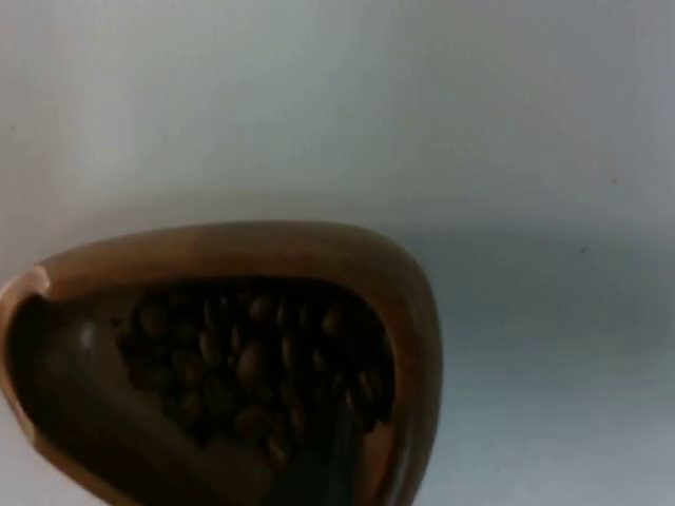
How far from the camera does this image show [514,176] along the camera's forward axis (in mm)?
134

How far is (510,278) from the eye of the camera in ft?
0.45

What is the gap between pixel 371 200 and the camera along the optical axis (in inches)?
5.46

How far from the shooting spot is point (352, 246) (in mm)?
121

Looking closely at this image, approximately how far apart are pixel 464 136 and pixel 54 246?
96 mm

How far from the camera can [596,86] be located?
129 mm

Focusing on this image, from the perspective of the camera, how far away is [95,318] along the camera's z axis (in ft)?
0.47

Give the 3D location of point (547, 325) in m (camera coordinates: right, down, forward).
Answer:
(0.045, 0.012, 0.138)

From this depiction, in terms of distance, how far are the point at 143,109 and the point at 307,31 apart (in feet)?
0.13

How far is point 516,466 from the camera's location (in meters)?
0.14

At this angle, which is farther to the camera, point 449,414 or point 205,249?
point 449,414

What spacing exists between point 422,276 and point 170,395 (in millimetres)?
62

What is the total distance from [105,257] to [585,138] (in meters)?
0.10

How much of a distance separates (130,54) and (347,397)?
0.287 feet

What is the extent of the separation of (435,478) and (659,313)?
0.06m

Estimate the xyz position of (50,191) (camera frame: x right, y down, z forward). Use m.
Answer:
(-0.065, -0.018, 0.148)

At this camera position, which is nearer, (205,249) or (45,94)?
(205,249)

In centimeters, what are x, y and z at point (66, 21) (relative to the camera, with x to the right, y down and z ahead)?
(-5.9, -5.4, 14.1)

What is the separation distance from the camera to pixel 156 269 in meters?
0.13

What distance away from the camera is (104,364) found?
14.5cm
